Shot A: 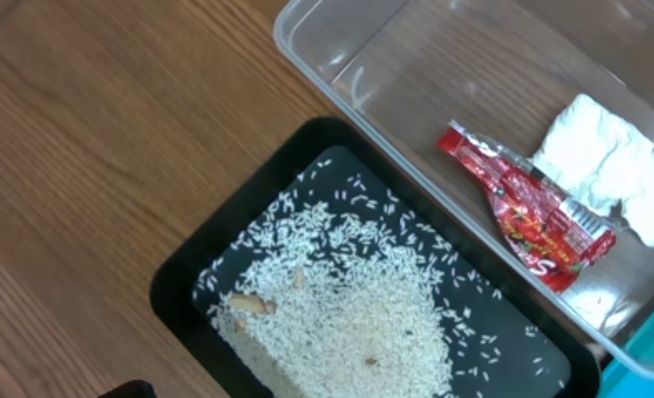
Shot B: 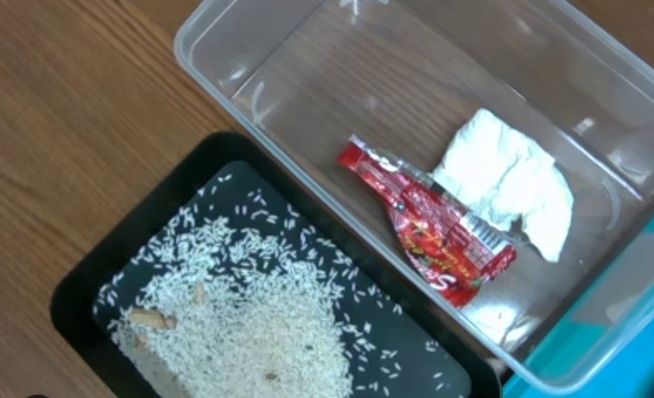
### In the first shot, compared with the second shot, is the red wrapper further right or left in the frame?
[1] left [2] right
[2]

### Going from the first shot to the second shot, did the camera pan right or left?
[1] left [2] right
[2]

